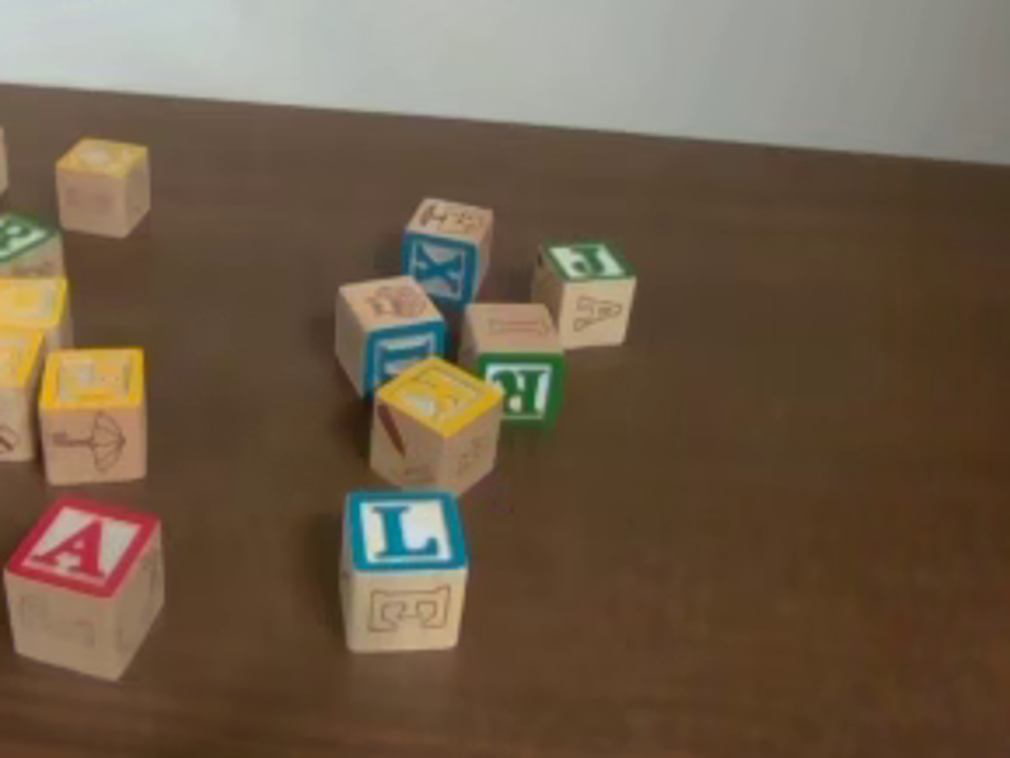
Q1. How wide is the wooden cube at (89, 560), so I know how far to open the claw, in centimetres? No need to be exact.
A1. about 4 centimetres

